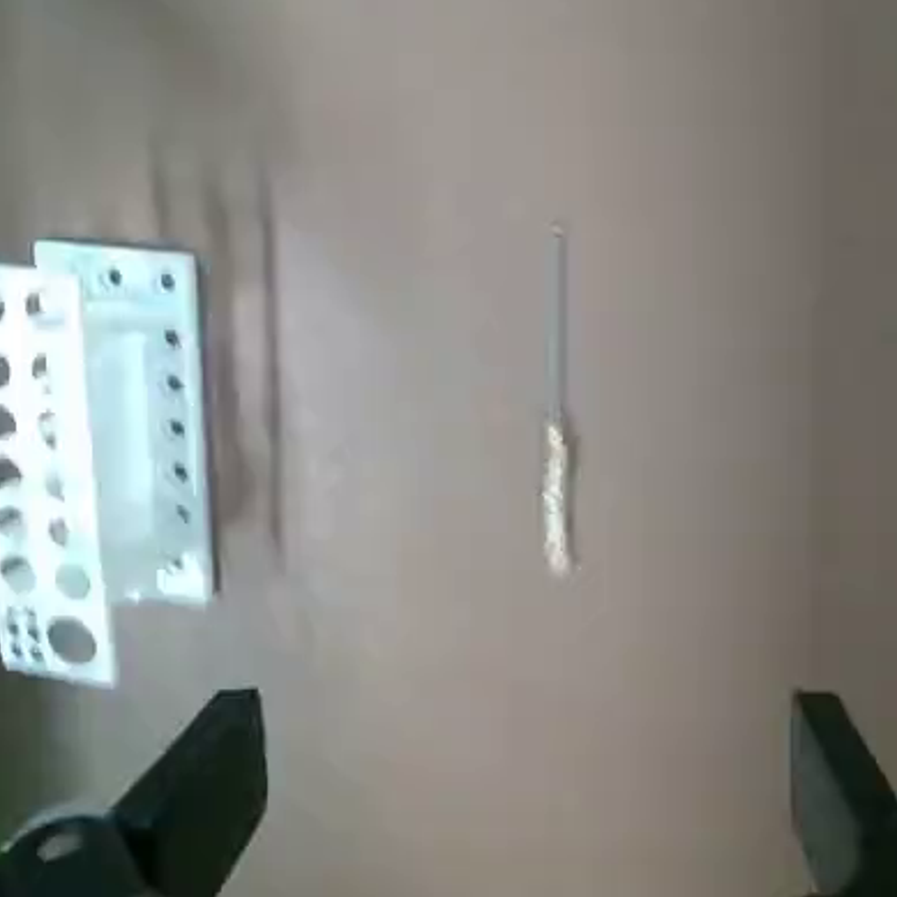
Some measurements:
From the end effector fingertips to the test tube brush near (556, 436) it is 33.8 centimetres.
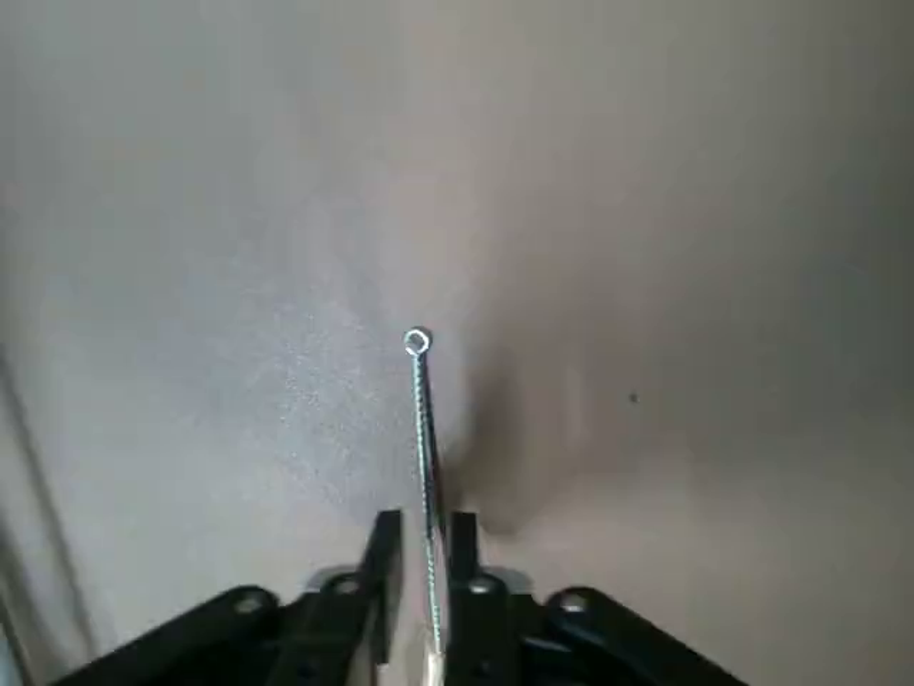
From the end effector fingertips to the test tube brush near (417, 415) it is 3.5 centimetres.
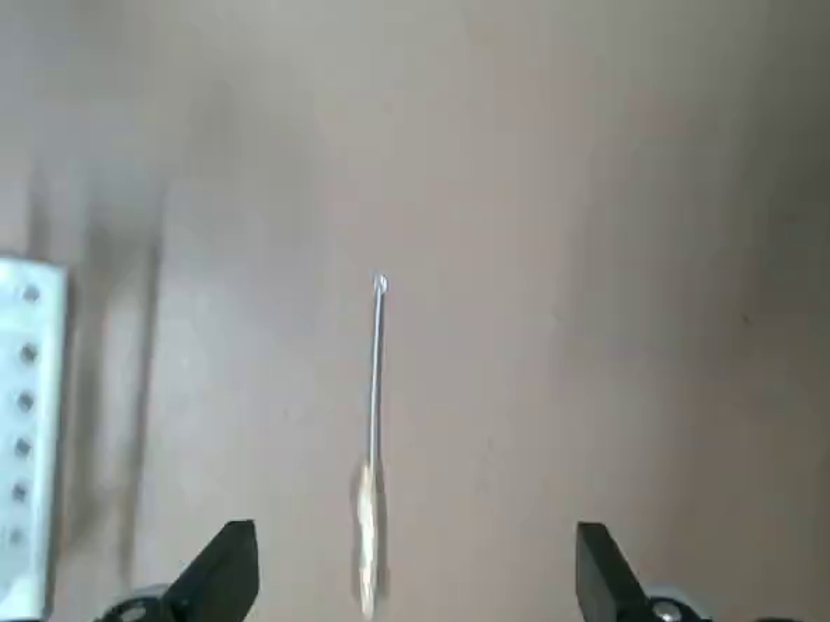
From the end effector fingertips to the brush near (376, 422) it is 15.5 centimetres.
